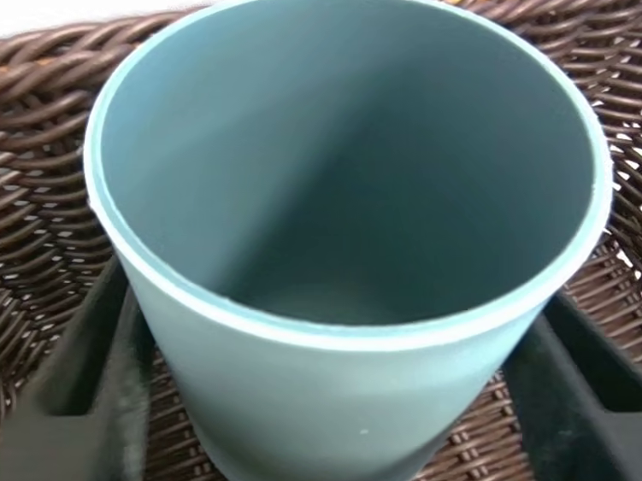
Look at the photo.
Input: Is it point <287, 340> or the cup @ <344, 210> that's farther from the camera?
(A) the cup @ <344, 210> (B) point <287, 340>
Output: A
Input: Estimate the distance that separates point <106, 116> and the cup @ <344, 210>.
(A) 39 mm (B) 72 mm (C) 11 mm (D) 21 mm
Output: B
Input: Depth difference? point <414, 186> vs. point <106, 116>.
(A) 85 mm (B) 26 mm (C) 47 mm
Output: C
